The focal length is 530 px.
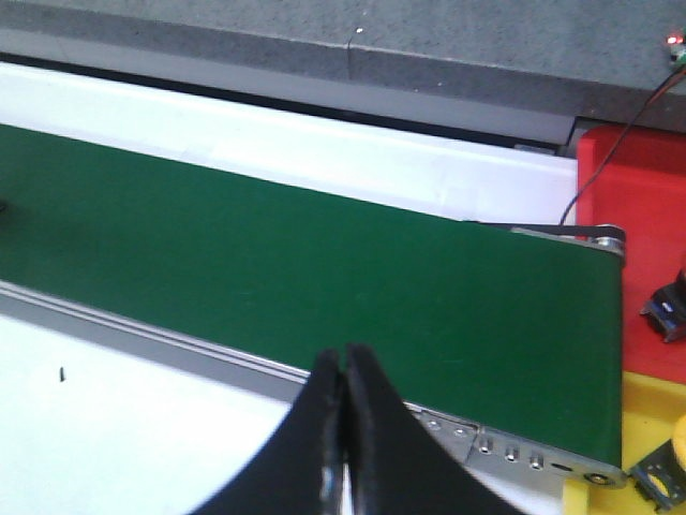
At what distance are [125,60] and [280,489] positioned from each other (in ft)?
2.13

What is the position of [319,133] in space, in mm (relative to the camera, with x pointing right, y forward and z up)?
(-21, 573, 121)

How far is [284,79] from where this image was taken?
56.9cm

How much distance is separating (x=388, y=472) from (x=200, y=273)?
328 millimetres

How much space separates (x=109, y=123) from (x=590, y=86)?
49.7cm

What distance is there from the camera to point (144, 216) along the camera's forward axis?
415mm

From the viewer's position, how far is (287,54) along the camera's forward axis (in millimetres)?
527

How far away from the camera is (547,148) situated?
0.54m

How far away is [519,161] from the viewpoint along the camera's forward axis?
0.53 m

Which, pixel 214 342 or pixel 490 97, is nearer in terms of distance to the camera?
pixel 214 342

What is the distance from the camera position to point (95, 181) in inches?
17.49

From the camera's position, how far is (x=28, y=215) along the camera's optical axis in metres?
0.43

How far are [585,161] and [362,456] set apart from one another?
473 millimetres

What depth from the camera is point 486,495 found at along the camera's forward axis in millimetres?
63

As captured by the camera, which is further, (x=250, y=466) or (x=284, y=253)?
(x=284, y=253)

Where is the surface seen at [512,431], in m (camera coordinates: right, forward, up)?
(0.098, 0.300, -0.105)
